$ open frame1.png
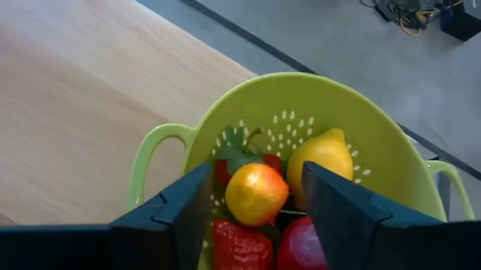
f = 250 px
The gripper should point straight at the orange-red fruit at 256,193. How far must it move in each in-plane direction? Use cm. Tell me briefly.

Slide 0.1 cm left and 2.1 cm down.

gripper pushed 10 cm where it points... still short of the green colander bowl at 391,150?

no

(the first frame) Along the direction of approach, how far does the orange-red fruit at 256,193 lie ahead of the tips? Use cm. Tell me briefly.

1.8 cm ahead.

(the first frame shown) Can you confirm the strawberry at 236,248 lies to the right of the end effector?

no

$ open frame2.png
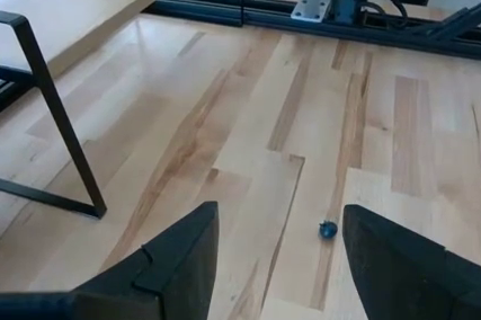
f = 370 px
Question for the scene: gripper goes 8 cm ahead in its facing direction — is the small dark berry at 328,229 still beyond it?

yes

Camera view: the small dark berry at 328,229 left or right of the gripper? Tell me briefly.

Right for the small dark berry at 328,229.

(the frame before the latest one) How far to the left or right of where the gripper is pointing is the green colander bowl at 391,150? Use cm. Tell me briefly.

About 9.3 cm right.

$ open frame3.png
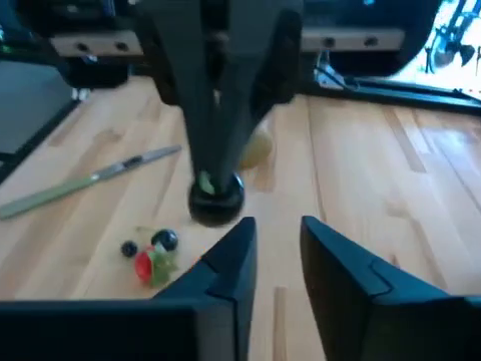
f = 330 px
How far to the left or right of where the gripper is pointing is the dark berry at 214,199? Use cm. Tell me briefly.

Roughly 2.5 cm left.

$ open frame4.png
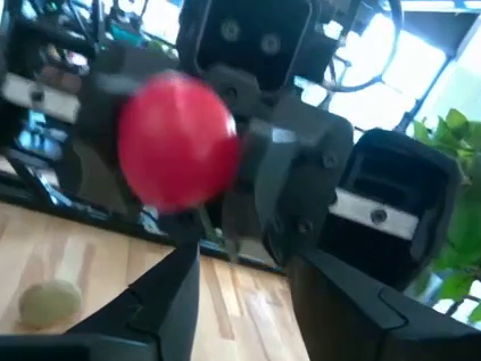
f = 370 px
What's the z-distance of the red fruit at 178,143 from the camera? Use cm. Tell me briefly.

The red fruit at 178,143 sits about 7.2 cm away.

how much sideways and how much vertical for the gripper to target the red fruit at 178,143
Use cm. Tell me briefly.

Slide 1.8 cm left and 4.0 cm up.

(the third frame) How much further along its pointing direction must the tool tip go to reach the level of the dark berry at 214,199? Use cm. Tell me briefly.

Approx. 1.6 cm.

